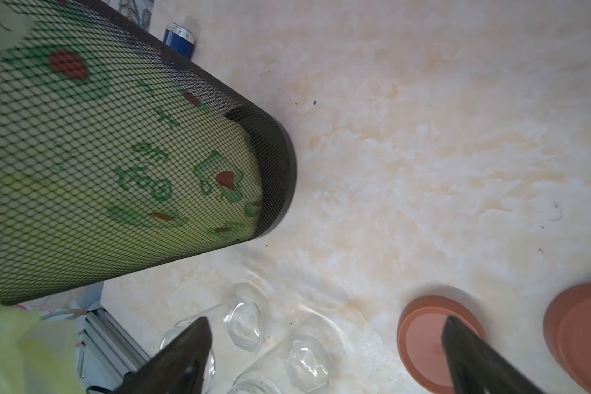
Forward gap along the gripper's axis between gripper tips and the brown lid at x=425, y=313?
3.9 inches.
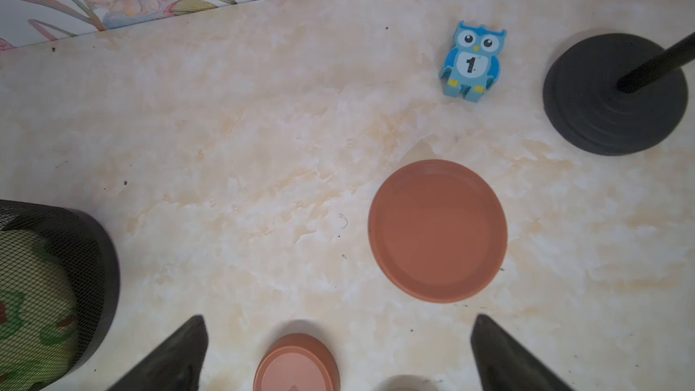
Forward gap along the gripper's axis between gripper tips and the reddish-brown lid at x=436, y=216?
3.0 inches.
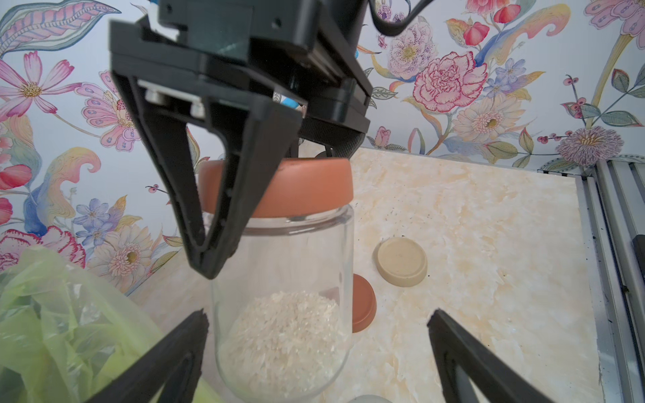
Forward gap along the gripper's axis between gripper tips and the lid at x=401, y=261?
9.3 inches.
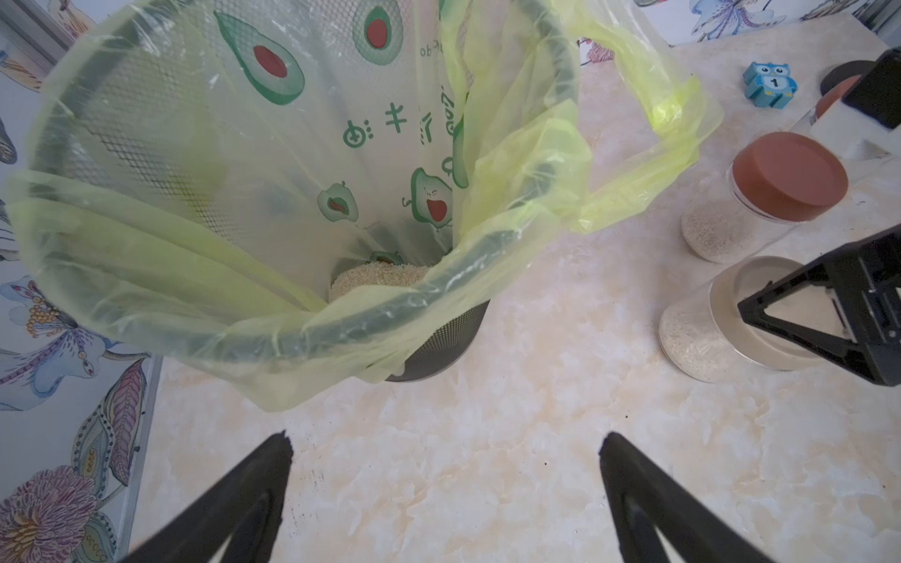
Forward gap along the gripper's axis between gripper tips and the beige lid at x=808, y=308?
3.5 inches.
